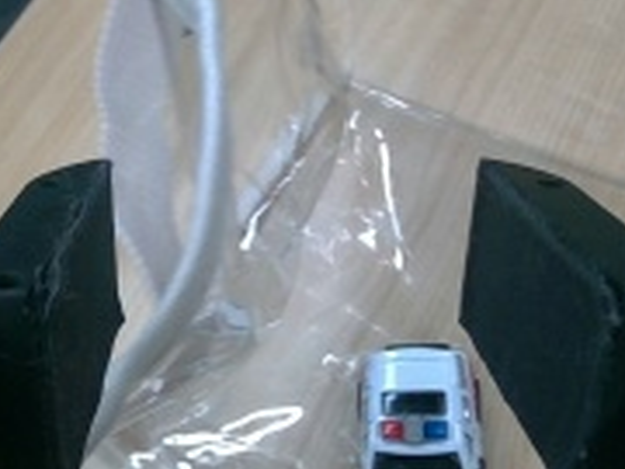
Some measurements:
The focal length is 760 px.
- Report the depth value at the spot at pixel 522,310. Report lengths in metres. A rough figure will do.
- approximately 0.10 meters
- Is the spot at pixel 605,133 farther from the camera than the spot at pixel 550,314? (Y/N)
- Y
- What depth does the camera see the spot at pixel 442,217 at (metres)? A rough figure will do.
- approximately 0.31 meters
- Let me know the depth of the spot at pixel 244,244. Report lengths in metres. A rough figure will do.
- approximately 0.33 meters
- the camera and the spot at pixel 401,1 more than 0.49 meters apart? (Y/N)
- N
